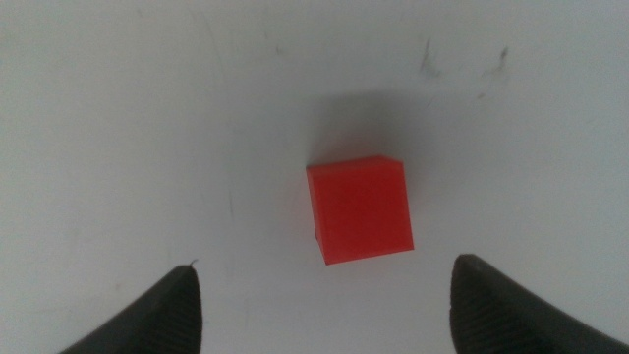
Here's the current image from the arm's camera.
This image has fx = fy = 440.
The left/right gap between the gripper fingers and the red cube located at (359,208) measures 1.9 centimetres right.
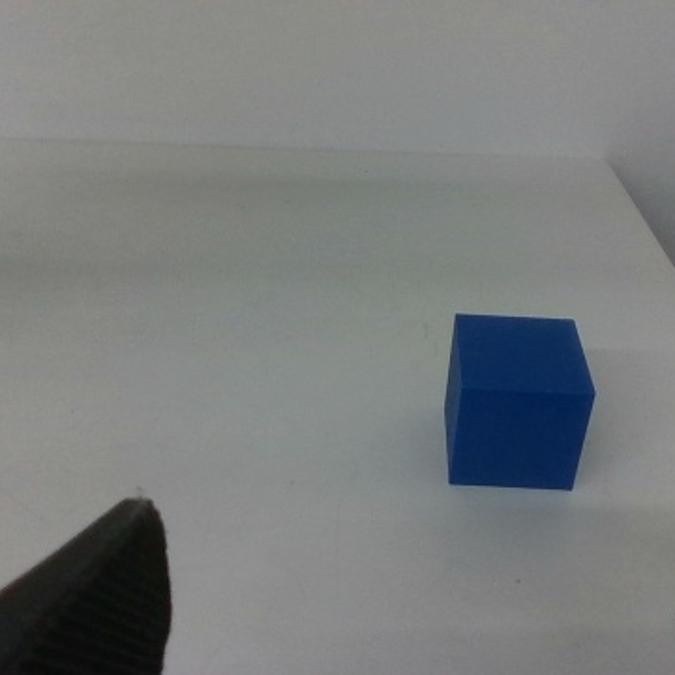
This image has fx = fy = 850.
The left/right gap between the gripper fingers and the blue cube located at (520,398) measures 4.4 centimetres right.
